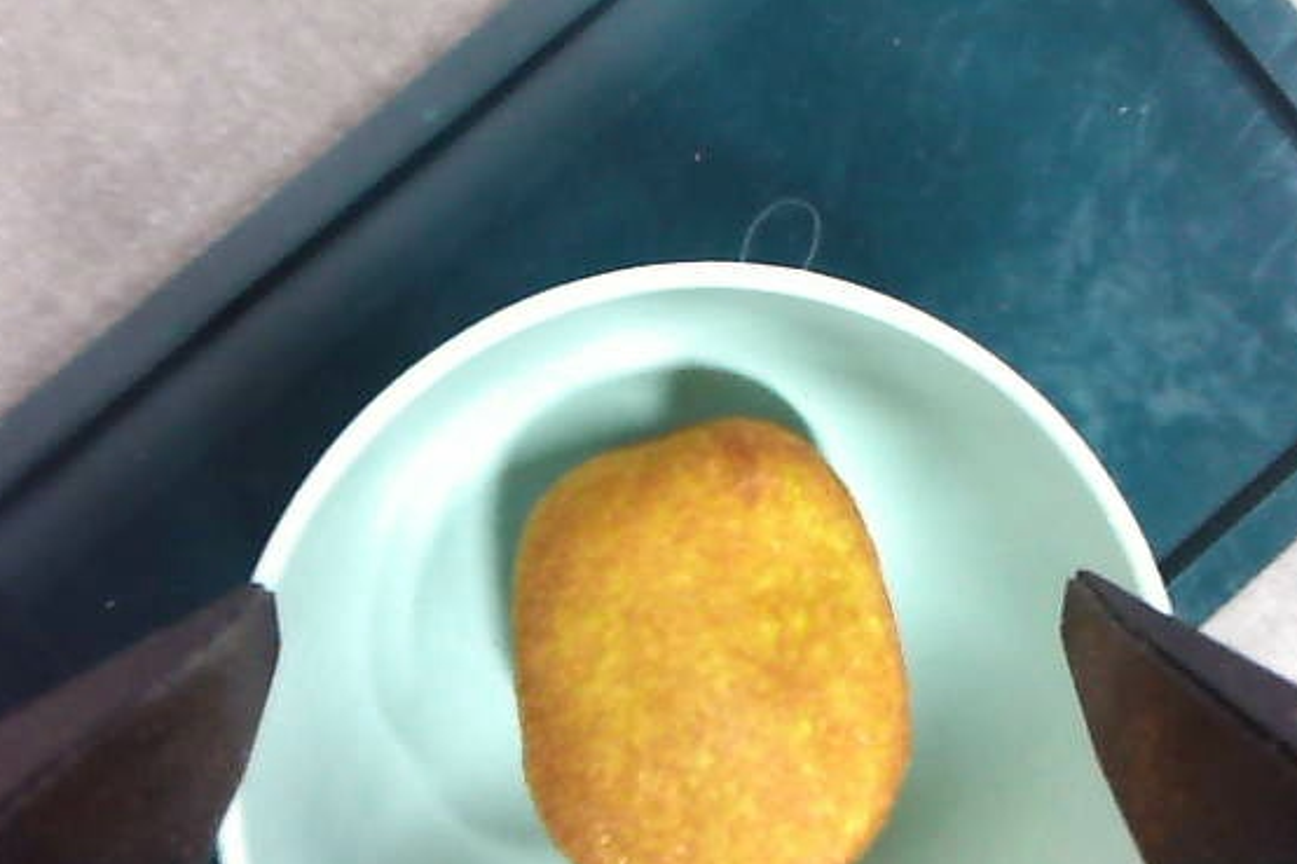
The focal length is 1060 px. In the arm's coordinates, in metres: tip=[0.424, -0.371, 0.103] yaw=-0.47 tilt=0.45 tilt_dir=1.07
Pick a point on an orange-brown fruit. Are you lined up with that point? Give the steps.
Orange-brown fruit: pixel (712, 656)
Going straight down, the gripper lands at: (680, 582)
Gap right in the picture ≈ 0.005 m
Gap up in the picture ≈ -0.010 m
Picture right, in the arm's axes = (cos(yaw), sin(yaw)) = (cos(-0.47), sin(-0.47)) = (0.892, -0.453)
Picture up, in the arm's axes = (-sin(yaw), cos(yaw)) = (0.453, 0.892)
Move = gap right × picture right + gap up × picture up = 0.005 × (0.892, -0.453) + (-0.010) × (0.453, 0.892) = (0.000, -0.011) m
New position = tip + move = (0.424, -0.371) + (0.000, -0.011) = (0.424, -0.382) m
Length of the move = √(0.000² + (-0.011)²) = 0.011 m
Lined up (within 0.02 m)? 0.011 < 0.02, so yes
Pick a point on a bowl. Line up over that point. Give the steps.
Bowl: pixel (378, 563)
Going straight down, the gripper lands at: (680, 582)
Gap right in the picture ≈ -0.046 m
Gap up in the picture ≈ 0.000 m
Picture right, in the arm's axes = (cos(yaw), sin(yaw)) = (cos(-0.47), sin(-0.47)) = (0.892, -0.453)
Picture up, in the arm's axes = (-sin(yaw), cos(yaw)) = (0.453, 0.892)
Move = gap right × picture right + gap up × picture up = -0.046 × (0.892, -0.453) + 0.000 × (0.453, 0.892) = (-0.041, 0.021) m
New position = tip + move = (0.424, -0.371) + (-0.041, 0.021) = (0.383, -0.350) m
Length of the move = √((-0.041)² + 0.021²) = 0.046 m
Lined up before moving (within 0.02 m)? 0.046 ≥ 0.02, so no
